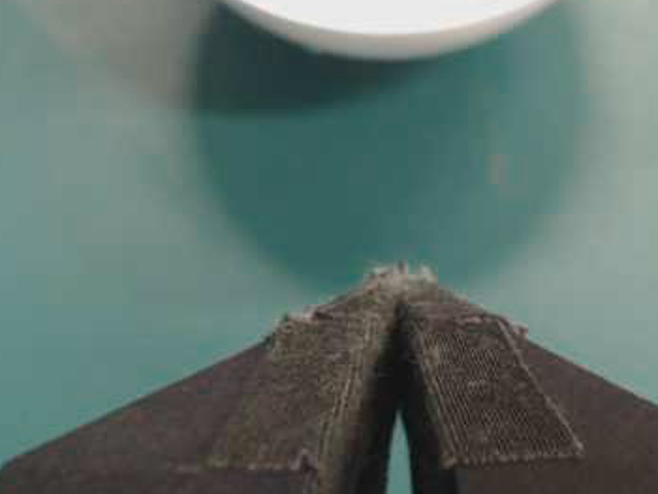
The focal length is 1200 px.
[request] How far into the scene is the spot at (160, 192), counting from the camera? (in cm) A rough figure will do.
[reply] 36cm from the camera.
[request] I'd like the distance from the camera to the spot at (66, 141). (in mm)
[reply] The camera is 376mm from the spot at (66, 141).
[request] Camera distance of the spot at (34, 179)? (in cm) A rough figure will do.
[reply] Approximately 37cm.
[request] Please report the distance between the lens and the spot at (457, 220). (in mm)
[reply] It's roughly 355mm from the lens.
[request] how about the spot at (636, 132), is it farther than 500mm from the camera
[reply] No.
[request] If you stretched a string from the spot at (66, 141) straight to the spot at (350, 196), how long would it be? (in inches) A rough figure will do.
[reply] roughly 4in
